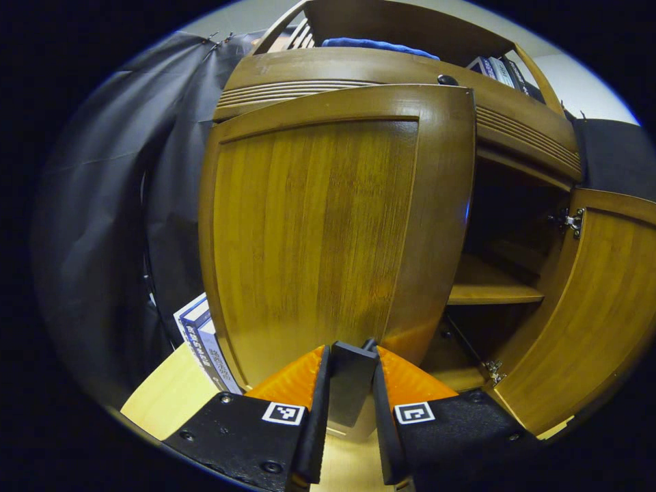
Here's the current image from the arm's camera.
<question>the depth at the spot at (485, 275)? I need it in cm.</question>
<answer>29.8 centimeters</answer>
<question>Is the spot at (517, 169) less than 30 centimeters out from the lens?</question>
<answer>yep</answer>
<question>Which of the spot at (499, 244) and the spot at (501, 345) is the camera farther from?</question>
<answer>the spot at (499, 244)</answer>
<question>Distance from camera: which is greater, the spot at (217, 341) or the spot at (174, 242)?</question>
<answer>the spot at (174, 242)</answer>
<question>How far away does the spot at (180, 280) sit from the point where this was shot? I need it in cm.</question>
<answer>57.3 centimeters</answer>
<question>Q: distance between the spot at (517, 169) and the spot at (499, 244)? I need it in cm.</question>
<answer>26.7 centimeters</answer>
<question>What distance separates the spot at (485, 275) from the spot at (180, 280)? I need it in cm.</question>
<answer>79.0 centimeters</answer>
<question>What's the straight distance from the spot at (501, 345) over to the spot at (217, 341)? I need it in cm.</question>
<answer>54.0 centimeters</answer>
